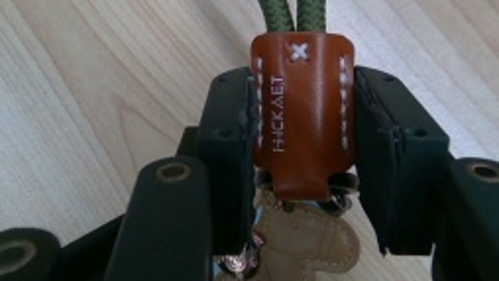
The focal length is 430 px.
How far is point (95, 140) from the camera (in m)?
0.155
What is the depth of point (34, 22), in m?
0.161
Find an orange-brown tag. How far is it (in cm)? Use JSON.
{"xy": [303, 61], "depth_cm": 9.3}
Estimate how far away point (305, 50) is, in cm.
9.3
